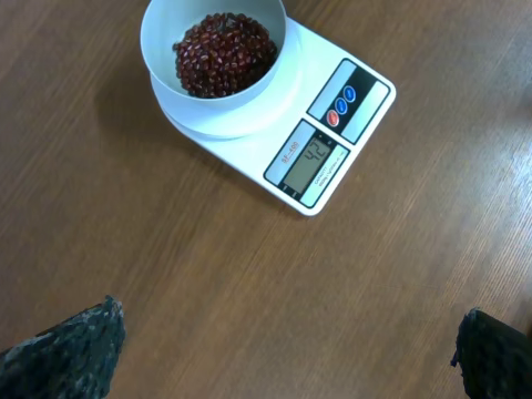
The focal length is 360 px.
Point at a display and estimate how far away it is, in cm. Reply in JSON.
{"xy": [316, 151], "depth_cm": 33.8}
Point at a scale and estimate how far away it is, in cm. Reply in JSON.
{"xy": [299, 131], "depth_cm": 33.9}
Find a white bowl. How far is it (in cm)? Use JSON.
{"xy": [161, 27], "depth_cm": 30.9}
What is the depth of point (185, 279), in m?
0.34
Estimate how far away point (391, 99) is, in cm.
34.7
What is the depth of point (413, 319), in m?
0.33
